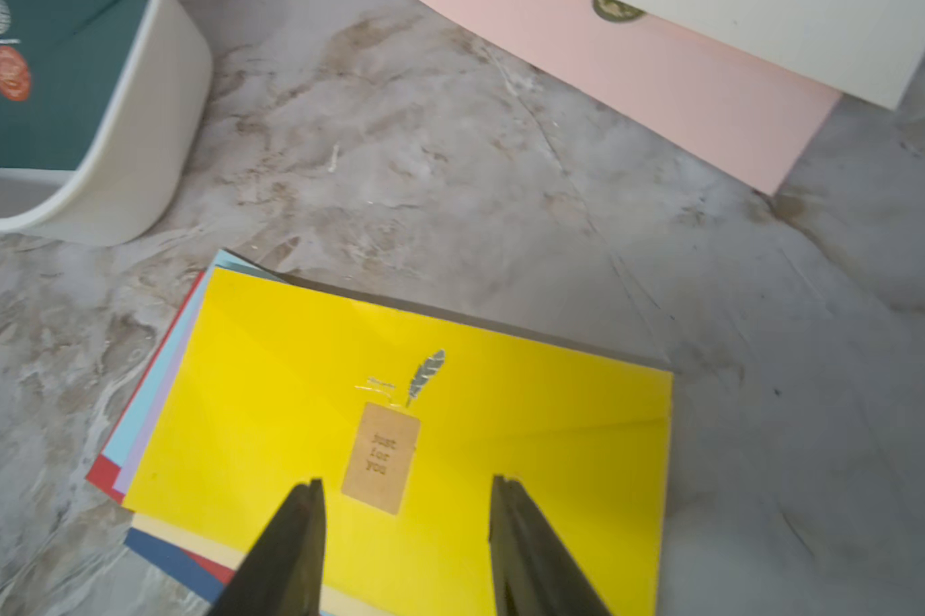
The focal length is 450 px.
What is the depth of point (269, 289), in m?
0.23
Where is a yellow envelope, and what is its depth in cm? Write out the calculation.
Location: (470, 405)
Opposite edges: (124, 412), (658, 557)
Apparent size = sqrt((658 - 124)^2 + (557 - 412)^2) = 553 px
True size: about 24.5 cm
Distance = focal length * true size / apparent size = 450 * 24.5 / 553 = 19.9 cm
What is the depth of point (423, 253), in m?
0.23
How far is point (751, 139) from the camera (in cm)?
20.4
